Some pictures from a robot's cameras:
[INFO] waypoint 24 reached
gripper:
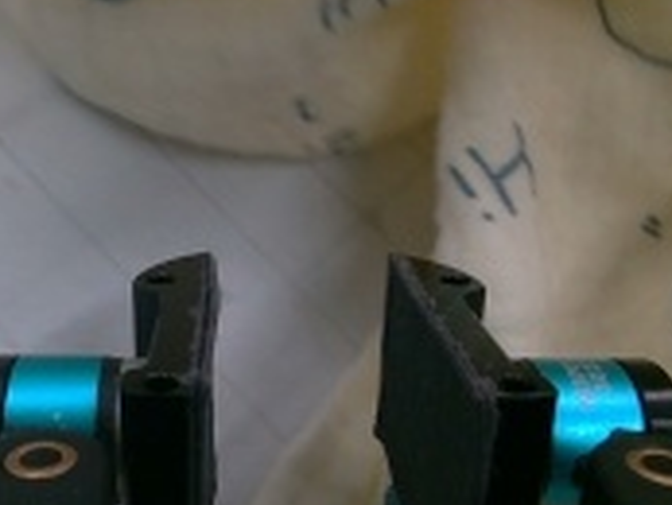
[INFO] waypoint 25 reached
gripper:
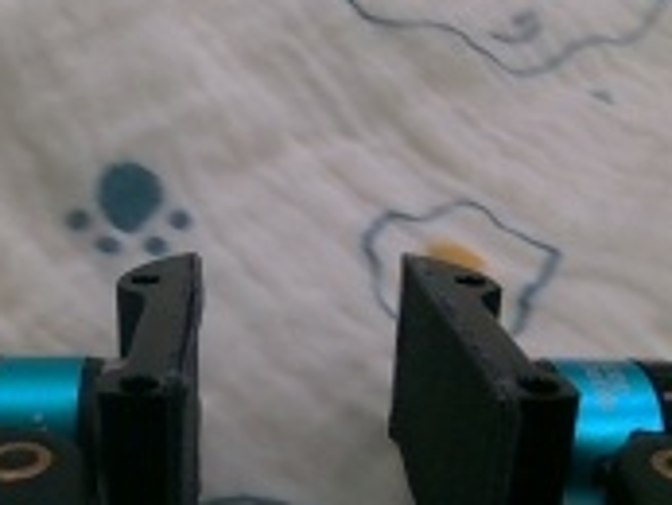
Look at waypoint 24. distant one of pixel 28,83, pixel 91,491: pixel 28,83
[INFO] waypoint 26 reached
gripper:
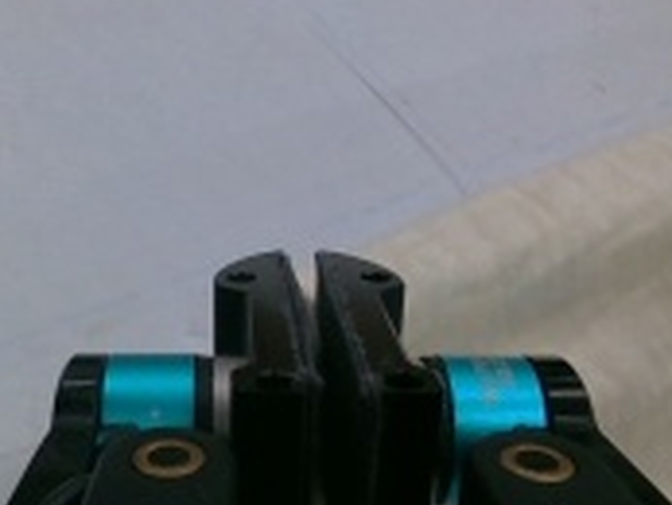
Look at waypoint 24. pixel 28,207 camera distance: 0.12 m
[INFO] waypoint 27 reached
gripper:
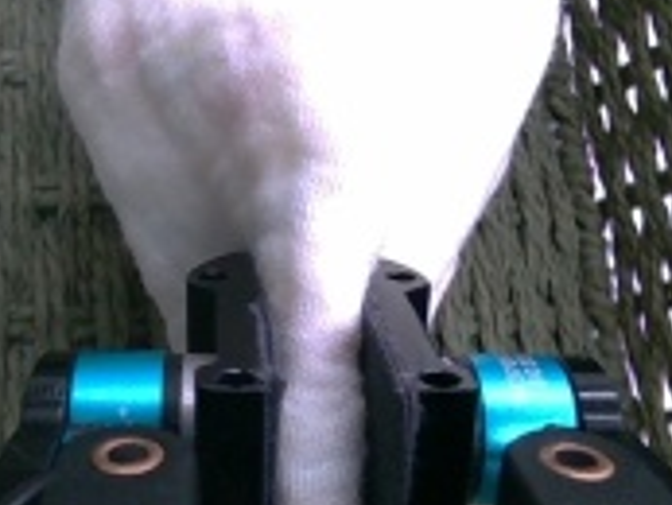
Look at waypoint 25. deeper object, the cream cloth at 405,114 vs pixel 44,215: the cream cloth at 405,114
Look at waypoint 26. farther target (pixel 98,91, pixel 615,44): pixel 615,44
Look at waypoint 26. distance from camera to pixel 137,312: 0.17 m
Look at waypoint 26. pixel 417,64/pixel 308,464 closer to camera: pixel 308,464
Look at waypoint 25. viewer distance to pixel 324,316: 0.11 m
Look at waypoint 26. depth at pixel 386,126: 0.22 m
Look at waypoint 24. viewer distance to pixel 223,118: 0.13 m
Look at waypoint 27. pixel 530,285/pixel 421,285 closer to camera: pixel 421,285
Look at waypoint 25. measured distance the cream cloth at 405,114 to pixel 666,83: 0.07 m
